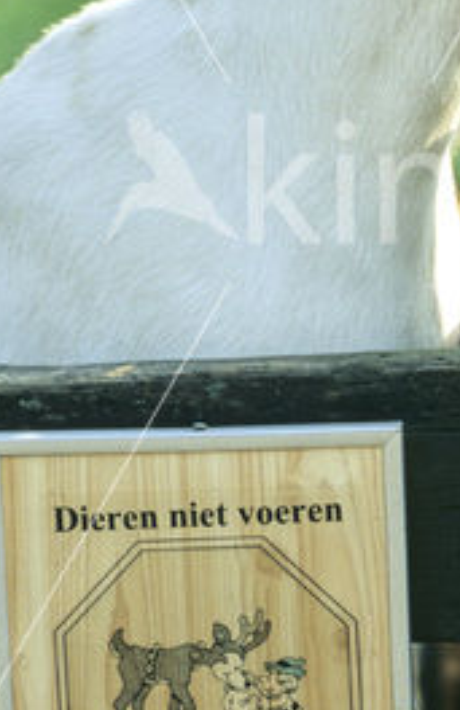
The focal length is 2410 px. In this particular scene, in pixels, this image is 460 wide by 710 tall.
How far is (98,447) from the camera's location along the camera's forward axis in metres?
2.19

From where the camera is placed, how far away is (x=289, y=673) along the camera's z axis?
2.23 metres

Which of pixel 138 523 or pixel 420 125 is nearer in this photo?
pixel 138 523

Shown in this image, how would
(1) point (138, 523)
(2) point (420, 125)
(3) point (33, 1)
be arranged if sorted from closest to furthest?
(1) point (138, 523), (2) point (420, 125), (3) point (33, 1)

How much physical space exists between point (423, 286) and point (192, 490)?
0.92 m

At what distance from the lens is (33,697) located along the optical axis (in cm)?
225

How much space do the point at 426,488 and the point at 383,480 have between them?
5cm

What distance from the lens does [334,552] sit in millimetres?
2204

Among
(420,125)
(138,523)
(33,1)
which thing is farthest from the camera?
(33,1)

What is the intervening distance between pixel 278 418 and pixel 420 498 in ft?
0.49

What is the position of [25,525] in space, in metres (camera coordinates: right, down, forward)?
(-0.18, 0.15, 2.21)

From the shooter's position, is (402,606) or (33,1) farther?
(33,1)

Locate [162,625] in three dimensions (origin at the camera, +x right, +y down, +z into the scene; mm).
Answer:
(-61, 246, 2227)

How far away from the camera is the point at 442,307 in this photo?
3.13 metres

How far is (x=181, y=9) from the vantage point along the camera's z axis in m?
3.16

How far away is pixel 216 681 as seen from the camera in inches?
87.7

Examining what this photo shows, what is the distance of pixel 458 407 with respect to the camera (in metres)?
2.19

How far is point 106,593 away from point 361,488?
0.83ft

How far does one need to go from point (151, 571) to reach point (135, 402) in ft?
0.51

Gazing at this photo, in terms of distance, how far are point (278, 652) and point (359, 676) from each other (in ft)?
0.25

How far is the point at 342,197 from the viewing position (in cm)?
298

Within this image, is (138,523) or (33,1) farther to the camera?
(33,1)

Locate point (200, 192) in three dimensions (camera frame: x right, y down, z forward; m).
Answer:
(-0.04, -0.20, 2.98)
